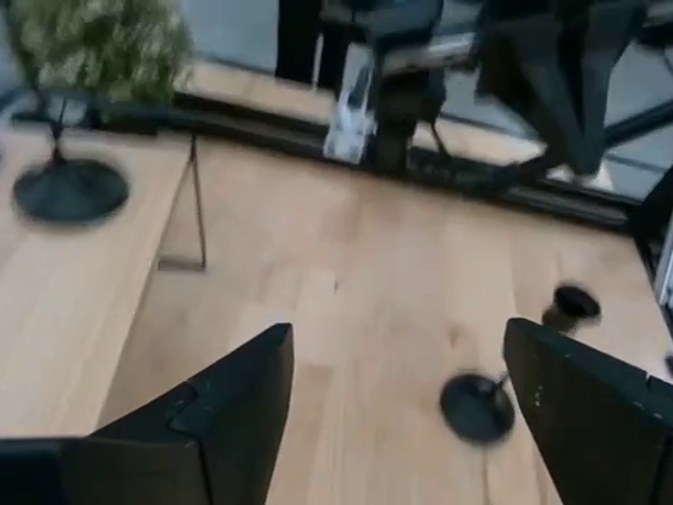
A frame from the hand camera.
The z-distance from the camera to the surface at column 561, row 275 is 21.2 inches.
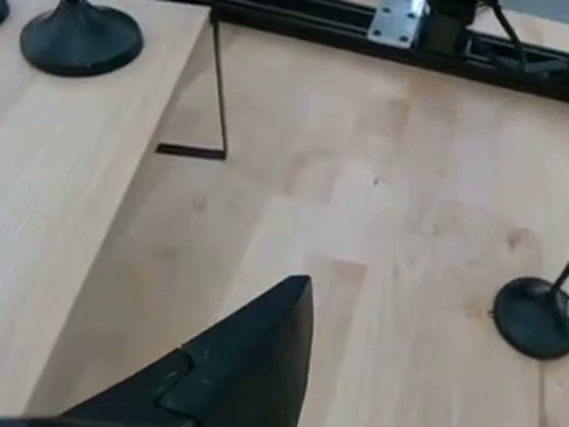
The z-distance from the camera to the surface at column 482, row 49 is 24.2 inches.
